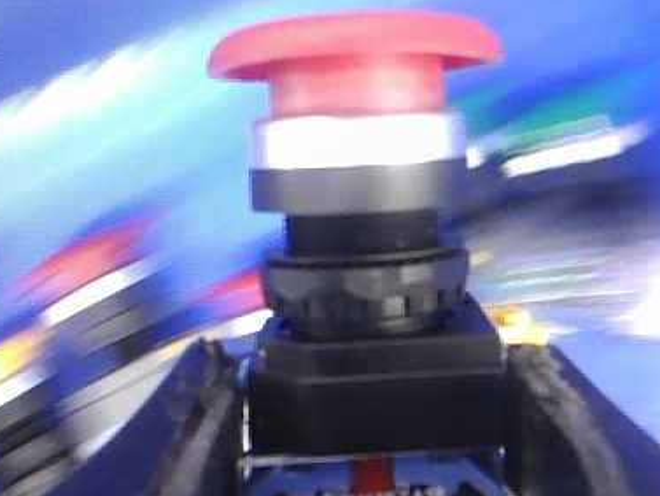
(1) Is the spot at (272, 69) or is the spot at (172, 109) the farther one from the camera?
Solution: The more distant is the spot at (172, 109).
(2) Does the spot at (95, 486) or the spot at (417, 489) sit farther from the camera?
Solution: Farther: the spot at (417, 489)
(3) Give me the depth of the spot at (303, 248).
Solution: Roughly 11.6 cm.
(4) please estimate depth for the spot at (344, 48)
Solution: 10.3 cm, roughly.
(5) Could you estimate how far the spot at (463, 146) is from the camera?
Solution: The depth is 11.8 cm.
